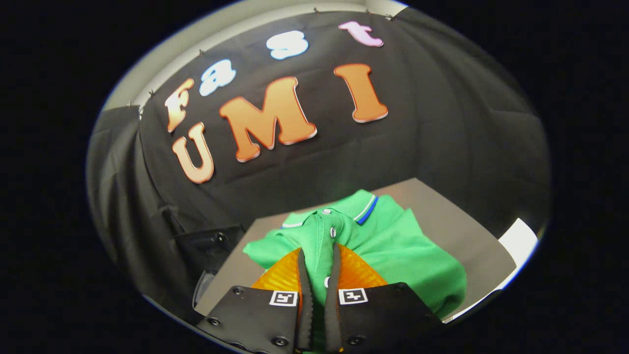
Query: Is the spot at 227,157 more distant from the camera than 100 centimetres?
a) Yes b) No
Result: b)
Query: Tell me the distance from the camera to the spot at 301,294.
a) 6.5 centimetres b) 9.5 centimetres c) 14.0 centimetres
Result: a)
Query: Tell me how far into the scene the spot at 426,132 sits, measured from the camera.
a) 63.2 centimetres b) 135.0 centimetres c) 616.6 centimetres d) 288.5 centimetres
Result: a)
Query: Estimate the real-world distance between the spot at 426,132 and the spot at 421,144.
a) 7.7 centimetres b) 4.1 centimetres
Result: a)
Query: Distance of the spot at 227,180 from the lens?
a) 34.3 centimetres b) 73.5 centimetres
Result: b)
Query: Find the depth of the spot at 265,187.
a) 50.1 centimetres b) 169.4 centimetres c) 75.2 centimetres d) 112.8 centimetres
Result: c)
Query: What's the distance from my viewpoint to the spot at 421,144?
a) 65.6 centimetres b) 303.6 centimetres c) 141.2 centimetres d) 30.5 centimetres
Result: a)
